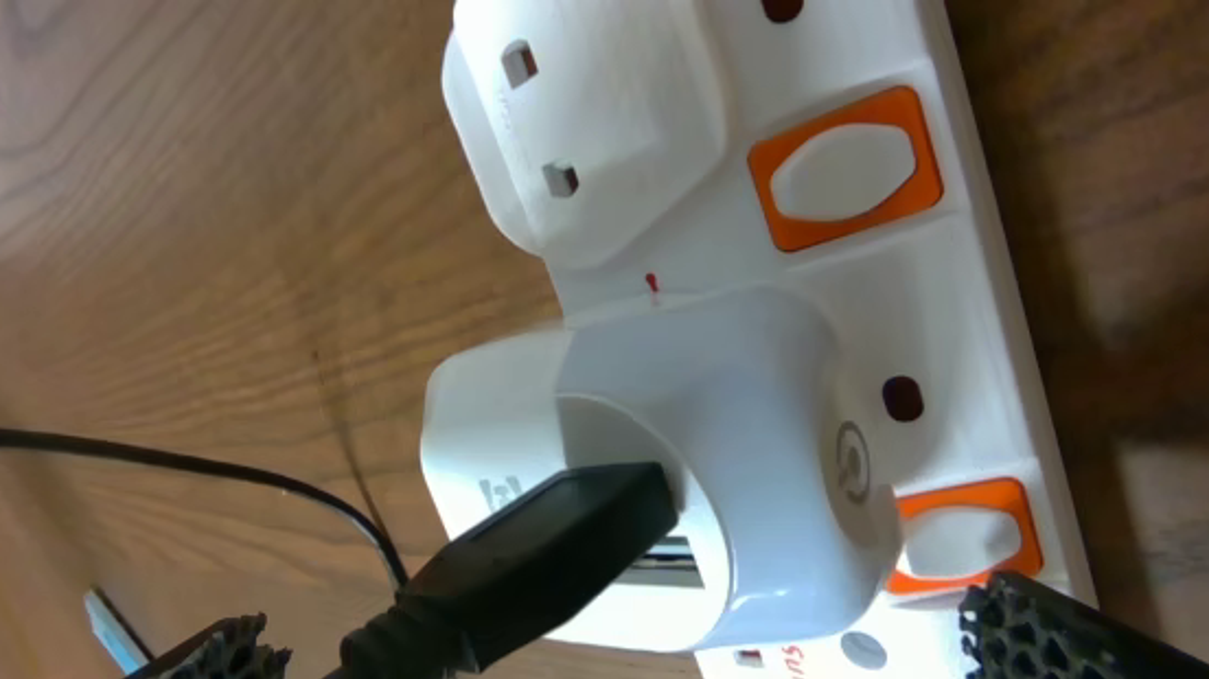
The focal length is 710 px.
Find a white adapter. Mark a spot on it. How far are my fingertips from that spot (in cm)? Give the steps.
Where the fingertips would meet: pixel (589, 652), depth ≈ 9.5 cm
White adapter: pixel (721, 145), depth ≈ 9.4 cm
Forward = object depth - fingertip depth = 9.4 - 9.5 = -0.1 cm
Right of the fingertips ≈ 1.7 cm
Down from the fingertips ≈ -6.7 cm
Total distance = √(forward² + right² + down²) = √((-0.1)² + 1.7² + (-6.7)²) = 6.9 cm
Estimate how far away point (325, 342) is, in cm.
22.3
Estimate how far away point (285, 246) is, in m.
0.216
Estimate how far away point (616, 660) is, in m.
0.196
